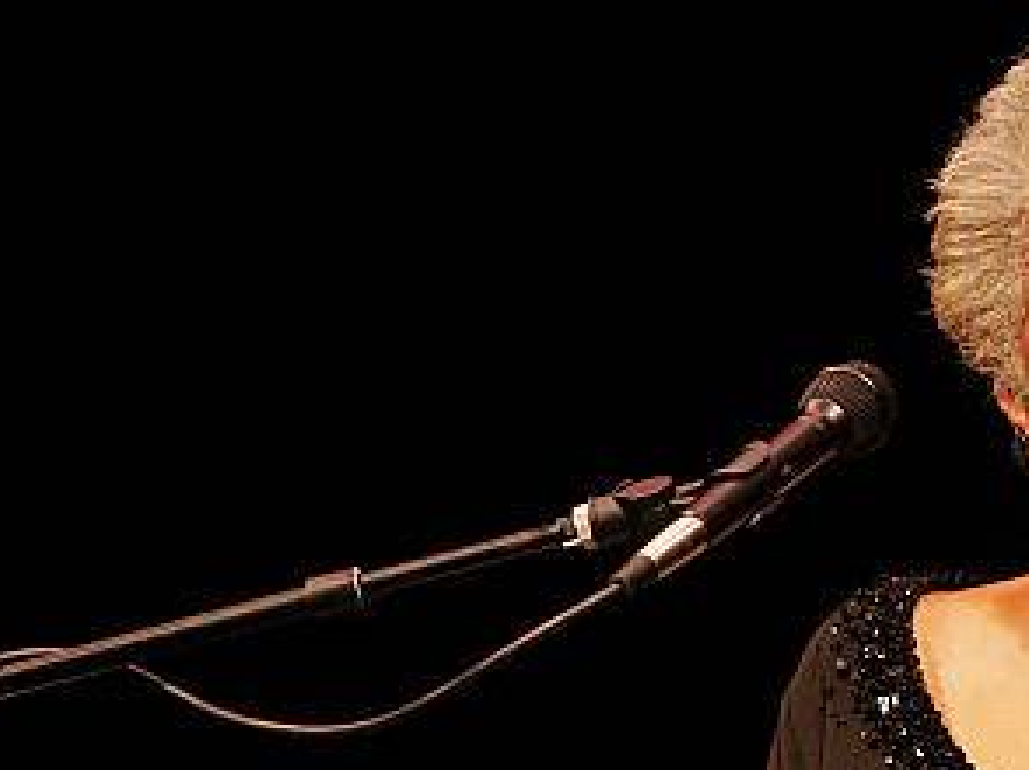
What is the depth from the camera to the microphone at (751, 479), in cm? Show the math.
Edges: (628, 593), (872, 364)
Actual size parallel to the image plane ≈ 24.0 cm
Size in the image = √((872 − 628)² + (593 − 364)²) = 335 px
Focal length ≈ 6670 px
Depth = focal length × actual size / size in the image = 6670 × 24.0 / 335 = 477.9 cm
